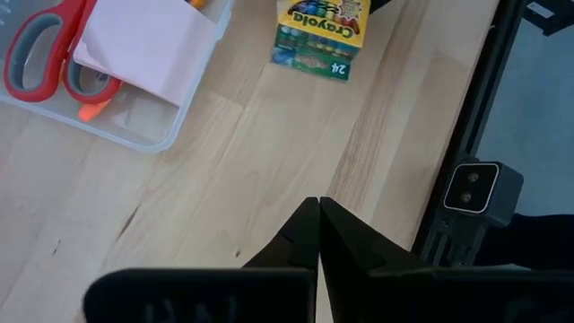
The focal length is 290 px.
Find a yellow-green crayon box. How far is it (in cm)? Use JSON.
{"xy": [321, 26], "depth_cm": 24.2}
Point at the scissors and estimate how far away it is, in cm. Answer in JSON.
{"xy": [66, 16], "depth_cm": 20.3}
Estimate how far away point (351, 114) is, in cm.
27.3
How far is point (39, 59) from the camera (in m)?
0.220
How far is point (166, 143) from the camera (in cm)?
23.1
